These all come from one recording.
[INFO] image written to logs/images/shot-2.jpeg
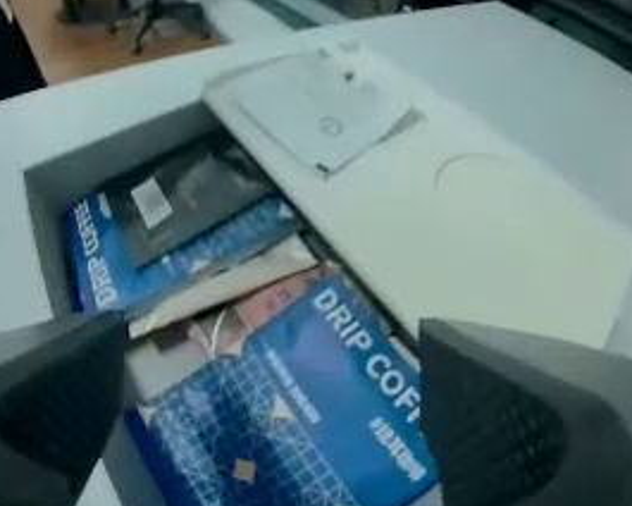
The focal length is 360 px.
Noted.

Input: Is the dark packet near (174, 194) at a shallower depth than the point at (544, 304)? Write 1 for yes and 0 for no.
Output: 0
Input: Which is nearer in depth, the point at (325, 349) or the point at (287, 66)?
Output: point at (325, 349)
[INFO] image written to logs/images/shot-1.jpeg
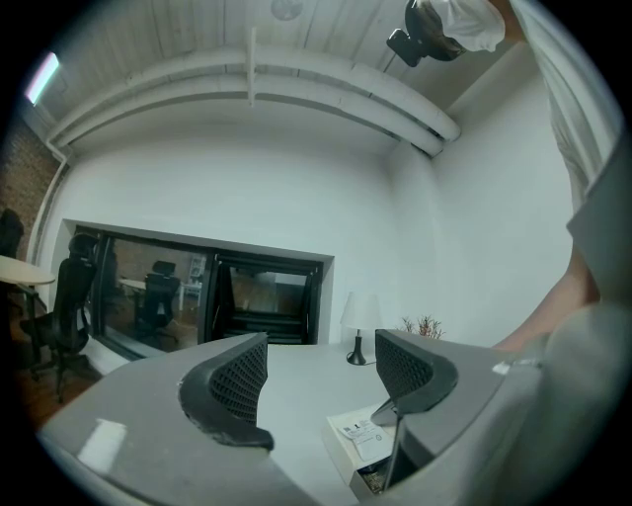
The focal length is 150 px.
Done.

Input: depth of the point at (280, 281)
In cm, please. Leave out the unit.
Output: 141
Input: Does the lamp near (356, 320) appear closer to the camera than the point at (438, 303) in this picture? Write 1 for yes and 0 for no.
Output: 1
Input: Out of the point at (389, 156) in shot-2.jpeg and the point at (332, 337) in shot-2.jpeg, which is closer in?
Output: point at (332, 337) in shot-2.jpeg
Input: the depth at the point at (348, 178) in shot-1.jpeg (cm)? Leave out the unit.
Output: 121
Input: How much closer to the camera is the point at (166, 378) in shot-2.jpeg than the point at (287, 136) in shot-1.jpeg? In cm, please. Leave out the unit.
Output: 98
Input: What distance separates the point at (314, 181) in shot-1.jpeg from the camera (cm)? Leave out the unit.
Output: 112
